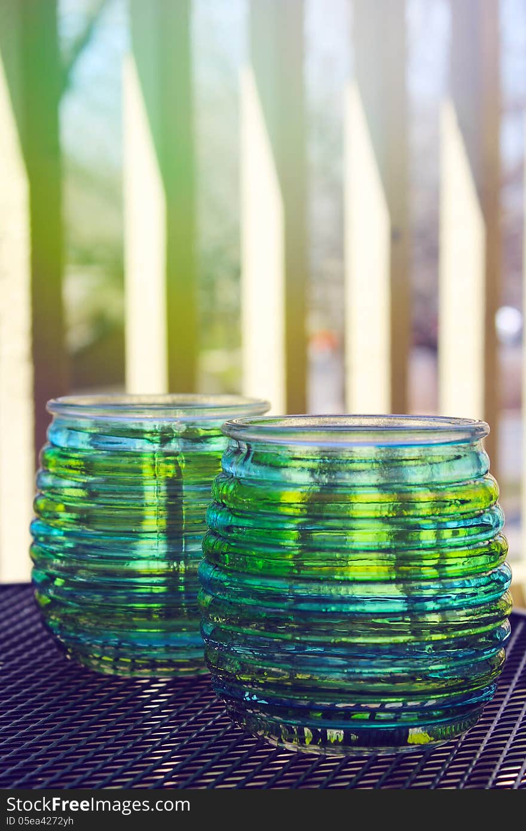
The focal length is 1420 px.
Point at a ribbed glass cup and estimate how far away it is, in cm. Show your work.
Pixel: (354, 580)
Edges: (354, 418), (357, 752)
Size in pixels = √((357 - 354)² + (752 - 418)²) = 334 px
Real size ≈ 9.5 cm
Depth = focal length · real size / size in pixels = 1420 · 9.5 / 334 = 40.4 cm
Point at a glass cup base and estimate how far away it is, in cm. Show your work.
Pixel: (351, 736)
Edges: (232, 719), (468, 729)
Size in pixels = √((468 - 232)² + (729 - 719)²) = 236 px
Real size ≈ 6.8 cm
Depth = focal length · real size / size in pixels = 1420 · 6.8 / 236 = 40.9 cm
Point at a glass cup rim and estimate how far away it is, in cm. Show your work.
Pixel: (357, 428)
Edges: (222, 428), (489, 428)
Size in pixels = 489 - 222 = 267 px
Real size ≈ 7.9 cm
Depth = focal length · real size / size in pixels = 1420 · 7.9 / 267 = 42.0 cm
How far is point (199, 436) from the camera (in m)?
0.480
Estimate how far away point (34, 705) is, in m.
0.458
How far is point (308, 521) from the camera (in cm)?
40.5
